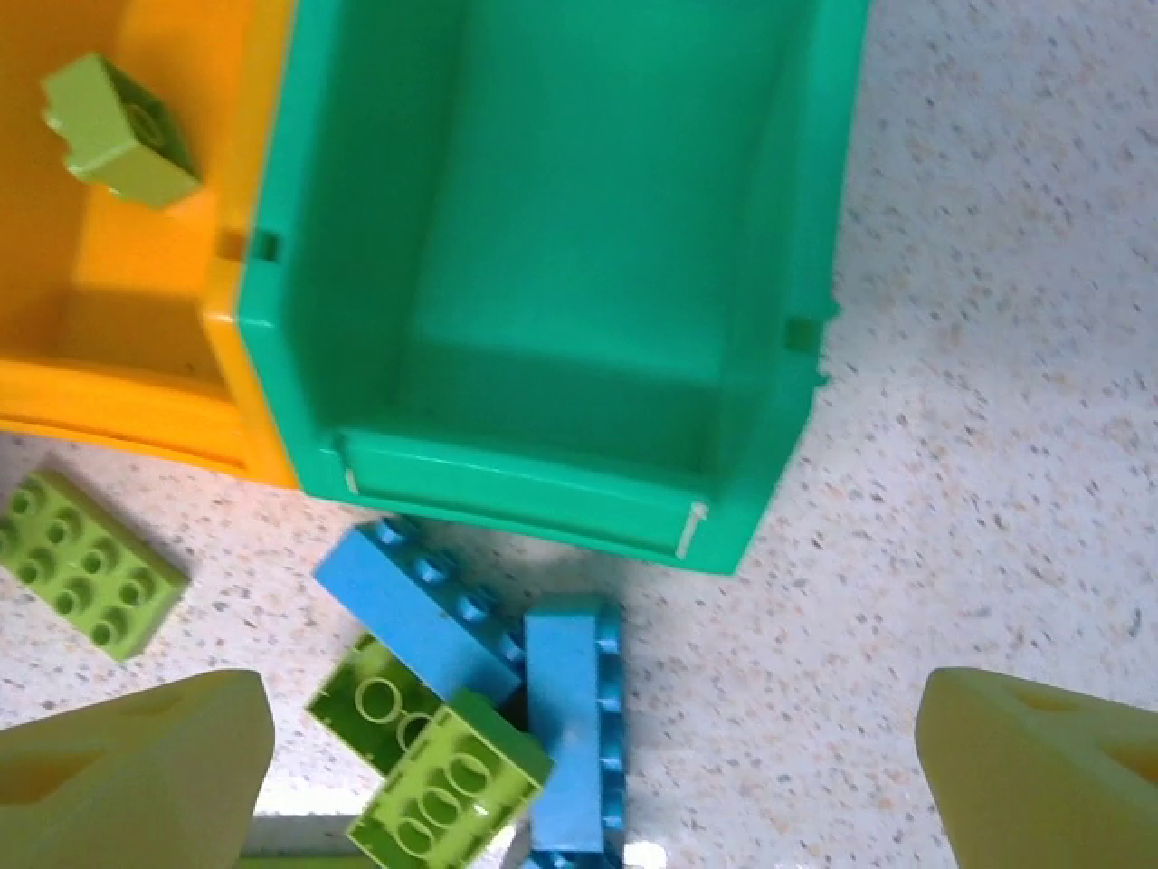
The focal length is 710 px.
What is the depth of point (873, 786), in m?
0.209
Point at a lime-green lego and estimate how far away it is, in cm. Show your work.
Pixel: (69, 553)
Endpoints: (10, 504), (159, 624)
Span in pixels = sqrt((159 - 10)^2 + (624 - 504)^2) = 191 px
True span: about 6.3 cm
Depth = focal length * true span / span in pixels = 710 * 6.3 / 191 = 23.4 cm
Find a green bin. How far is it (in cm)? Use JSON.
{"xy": [536, 297], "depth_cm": 22.3}
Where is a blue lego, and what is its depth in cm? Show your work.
Pixel: (440, 625)
Endpoints: (347, 533), (514, 691)
Span in pixels = sqrt((514 - 347)^2 + (691 - 533)^2) = 230 px
True span: about 6.3 cm
Depth = focal length * true span / span in pixels = 710 * 6.3 / 230 = 19.4 cm
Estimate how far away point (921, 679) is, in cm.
20.9
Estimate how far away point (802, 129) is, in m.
0.144
